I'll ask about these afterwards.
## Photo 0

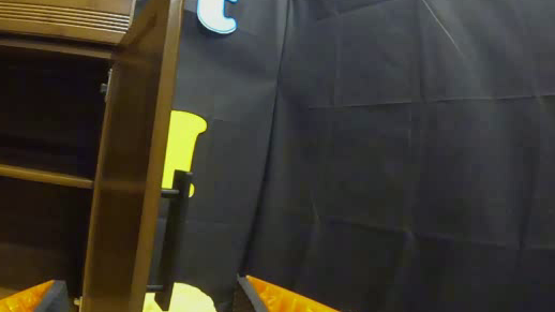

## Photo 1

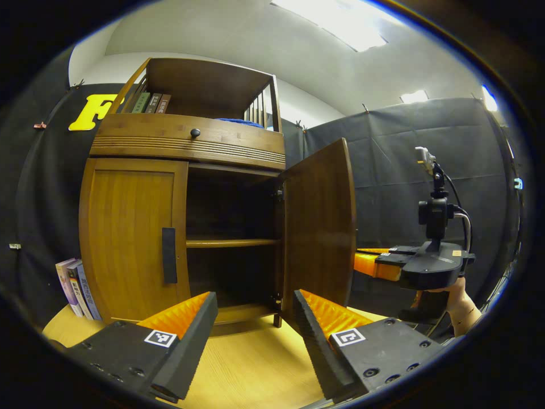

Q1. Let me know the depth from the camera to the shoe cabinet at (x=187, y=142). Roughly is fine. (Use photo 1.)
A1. Maybe 41 centimeters.

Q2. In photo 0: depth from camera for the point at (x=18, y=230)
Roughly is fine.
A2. Roughly 64 centimeters from the viewpoint.

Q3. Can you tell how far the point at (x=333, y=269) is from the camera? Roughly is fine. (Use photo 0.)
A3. Estimated at 98 centimeters.

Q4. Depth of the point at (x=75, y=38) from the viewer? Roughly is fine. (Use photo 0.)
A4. 41 centimeters or so.

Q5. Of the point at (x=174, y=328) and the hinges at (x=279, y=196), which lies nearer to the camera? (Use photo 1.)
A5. I'd say the point at (x=174, y=328).

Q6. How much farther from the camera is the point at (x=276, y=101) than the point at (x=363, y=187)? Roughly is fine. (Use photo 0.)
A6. Estimated 33 centimeters.

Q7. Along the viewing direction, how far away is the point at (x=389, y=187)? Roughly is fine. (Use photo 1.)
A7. Maybe 92 centimeters.

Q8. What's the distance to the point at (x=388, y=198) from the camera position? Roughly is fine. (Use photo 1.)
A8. Estimated at 93 centimeters.

